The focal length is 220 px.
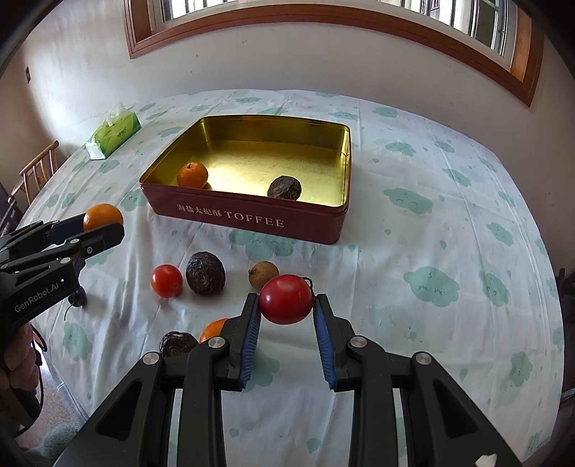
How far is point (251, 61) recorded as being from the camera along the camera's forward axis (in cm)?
53.6

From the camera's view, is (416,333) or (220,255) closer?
(416,333)

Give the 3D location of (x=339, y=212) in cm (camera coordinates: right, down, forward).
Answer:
(4.6, -2.7, 18.5)

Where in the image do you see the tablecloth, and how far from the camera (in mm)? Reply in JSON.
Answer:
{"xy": [413, 252], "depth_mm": 213}

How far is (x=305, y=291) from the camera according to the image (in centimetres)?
11.1

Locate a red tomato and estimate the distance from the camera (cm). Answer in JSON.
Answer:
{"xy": [286, 299], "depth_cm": 10.6}

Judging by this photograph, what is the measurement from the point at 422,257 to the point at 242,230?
19.9 centimetres

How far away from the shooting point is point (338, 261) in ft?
0.684

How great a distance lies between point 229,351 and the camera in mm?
77

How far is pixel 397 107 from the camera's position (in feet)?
1.748

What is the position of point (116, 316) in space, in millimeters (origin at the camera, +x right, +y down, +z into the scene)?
(-175, 75, 170)

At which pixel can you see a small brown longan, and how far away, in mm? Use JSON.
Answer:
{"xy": [260, 274], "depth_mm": 179}

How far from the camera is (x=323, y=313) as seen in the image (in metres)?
0.099

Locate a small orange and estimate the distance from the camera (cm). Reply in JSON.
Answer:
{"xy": [192, 174], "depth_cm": 24.5}

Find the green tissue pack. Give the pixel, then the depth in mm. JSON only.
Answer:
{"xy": [113, 135], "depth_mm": 350}

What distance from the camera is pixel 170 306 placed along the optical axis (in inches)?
7.16

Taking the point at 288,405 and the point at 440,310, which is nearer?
the point at 288,405

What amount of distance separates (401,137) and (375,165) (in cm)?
14.9

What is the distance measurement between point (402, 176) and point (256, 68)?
24.06 inches

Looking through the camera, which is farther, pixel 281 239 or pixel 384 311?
pixel 281 239

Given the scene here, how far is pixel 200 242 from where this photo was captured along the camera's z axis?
0.730 feet

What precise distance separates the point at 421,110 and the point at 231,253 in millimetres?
705

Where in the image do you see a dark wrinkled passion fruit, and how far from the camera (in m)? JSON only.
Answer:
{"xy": [206, 273], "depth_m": 0.175}
